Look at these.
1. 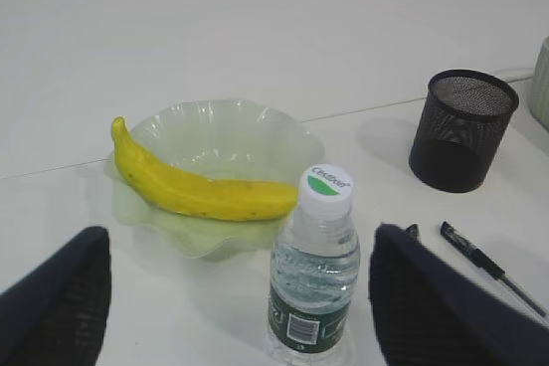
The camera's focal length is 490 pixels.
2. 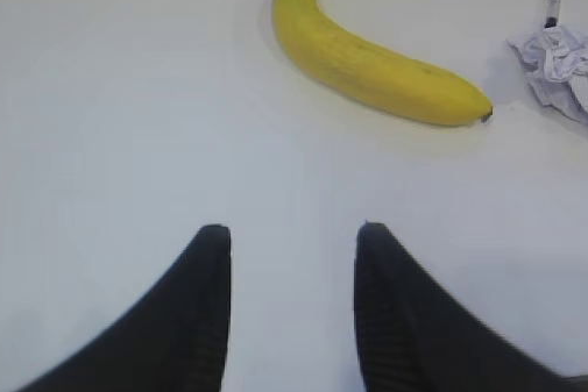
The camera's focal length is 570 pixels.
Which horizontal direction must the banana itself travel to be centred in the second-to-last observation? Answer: Right
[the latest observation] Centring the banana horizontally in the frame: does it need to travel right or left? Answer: Left
